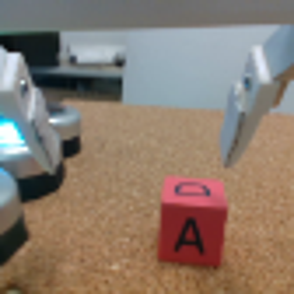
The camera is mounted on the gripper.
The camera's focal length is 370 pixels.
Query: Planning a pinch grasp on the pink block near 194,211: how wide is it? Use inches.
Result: 1.2 inches
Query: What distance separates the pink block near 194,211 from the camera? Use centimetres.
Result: 18.1 centimetres
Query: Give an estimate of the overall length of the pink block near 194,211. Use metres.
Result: 0.042 metres
